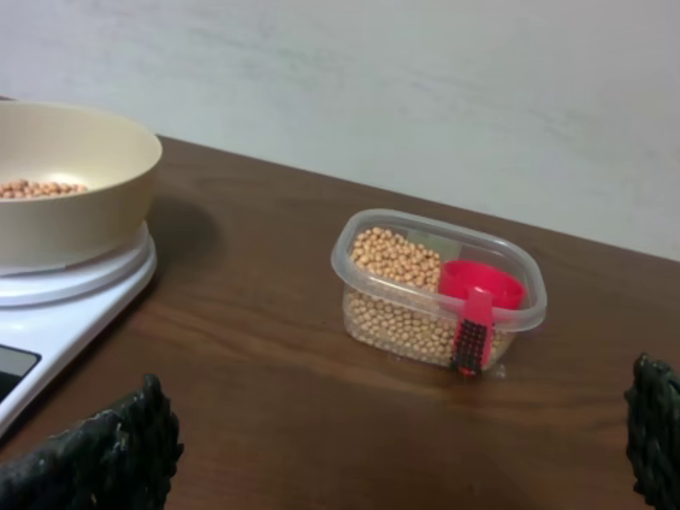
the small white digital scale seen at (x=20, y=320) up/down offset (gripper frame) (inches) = 3.2 down
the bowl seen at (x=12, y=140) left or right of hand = left
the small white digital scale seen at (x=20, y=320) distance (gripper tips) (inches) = 11.3
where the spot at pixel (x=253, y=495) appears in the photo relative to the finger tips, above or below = below
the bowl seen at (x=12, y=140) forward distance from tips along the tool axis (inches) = 11.0
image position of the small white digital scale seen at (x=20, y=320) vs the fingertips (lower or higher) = higher
